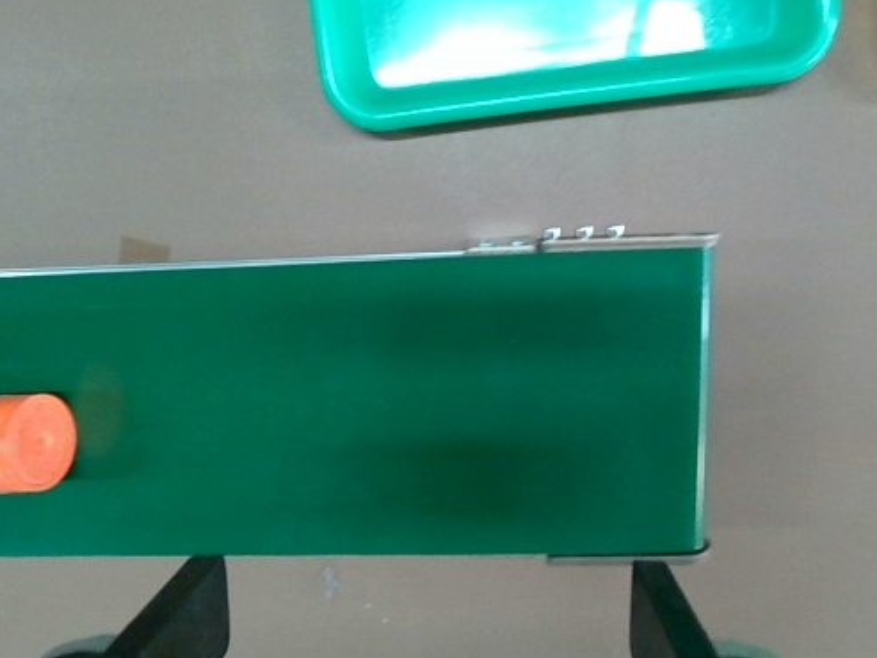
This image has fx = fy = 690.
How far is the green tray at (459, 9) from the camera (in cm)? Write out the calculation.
Physical span ≈ 25.4 cm
Edges: (312, 14), (838, 14)
Apparent span = 838 - 312 = 526 px
Distance = focal length * physical span / apparent span = 690 * 25.4 / 526 = 33.3 cm
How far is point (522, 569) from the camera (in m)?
0.420
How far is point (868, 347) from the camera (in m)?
0.379
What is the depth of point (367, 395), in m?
0.327
